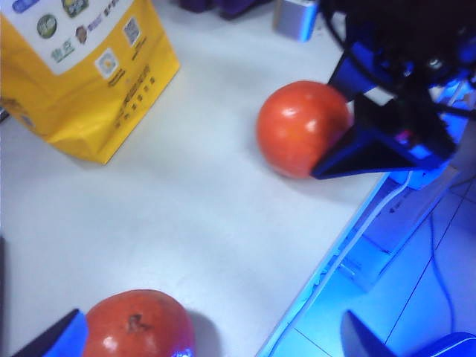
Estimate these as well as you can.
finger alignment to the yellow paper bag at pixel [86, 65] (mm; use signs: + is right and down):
[-118, -28]
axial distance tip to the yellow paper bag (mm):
214
